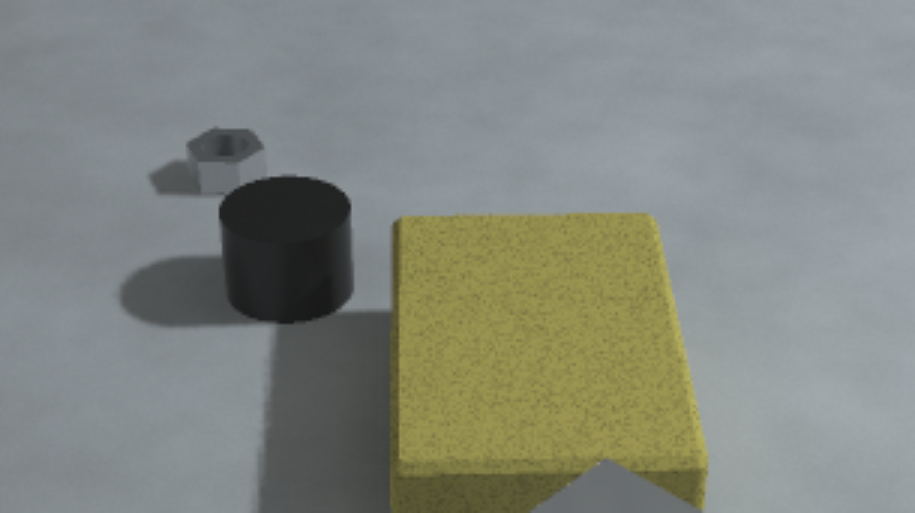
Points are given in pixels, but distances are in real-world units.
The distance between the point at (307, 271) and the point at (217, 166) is 2.7 in.
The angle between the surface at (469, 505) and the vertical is 0 deg.
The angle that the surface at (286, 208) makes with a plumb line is 90 deg.
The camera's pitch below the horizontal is 32 deg.
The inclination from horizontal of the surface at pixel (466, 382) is 0 deg.
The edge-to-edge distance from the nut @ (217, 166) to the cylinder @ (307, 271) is 1.3 in.
